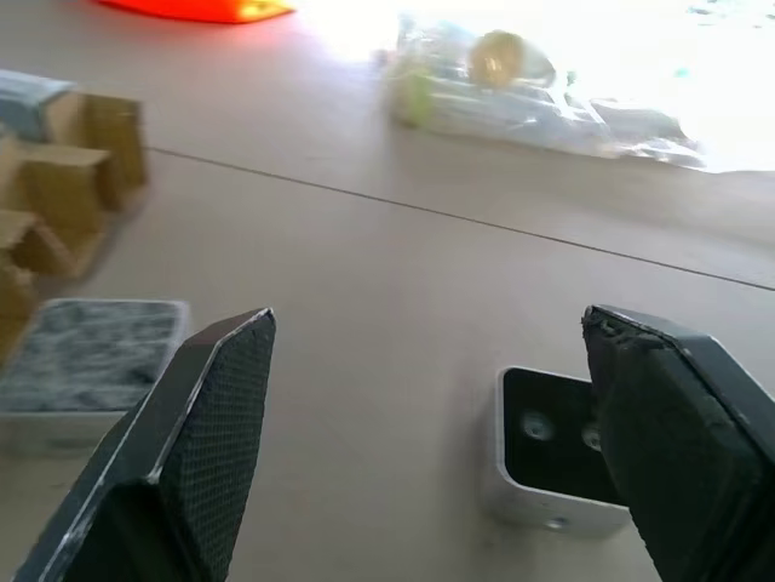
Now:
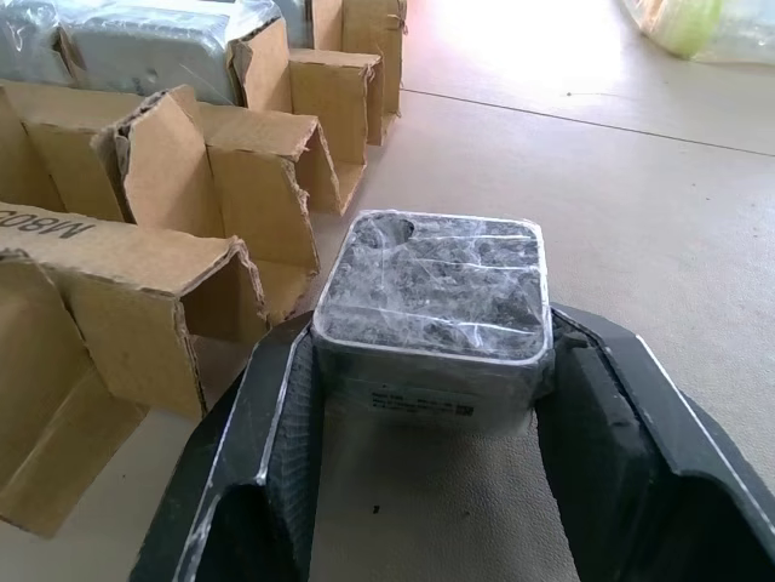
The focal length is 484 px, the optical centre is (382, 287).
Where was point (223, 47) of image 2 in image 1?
out of view
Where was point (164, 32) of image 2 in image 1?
out of view
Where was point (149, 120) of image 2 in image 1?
out of view
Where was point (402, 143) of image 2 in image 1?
[152, 208]
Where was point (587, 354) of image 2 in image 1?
on the gripper
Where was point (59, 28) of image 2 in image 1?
out of view
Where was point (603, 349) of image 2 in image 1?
on the gripper
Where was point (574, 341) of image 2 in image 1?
on the gripper
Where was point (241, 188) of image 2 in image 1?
out of view
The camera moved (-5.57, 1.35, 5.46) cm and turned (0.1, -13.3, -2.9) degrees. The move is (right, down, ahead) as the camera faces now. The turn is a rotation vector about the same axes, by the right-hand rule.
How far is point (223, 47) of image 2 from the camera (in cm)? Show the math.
Match in image 1: out of view, so can't triangulate
Depth ≈ 11.3 cm
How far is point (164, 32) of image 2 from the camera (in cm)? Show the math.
Match in image 1: out of view, so can't triangulate
Depth ≈ 11.3 cm
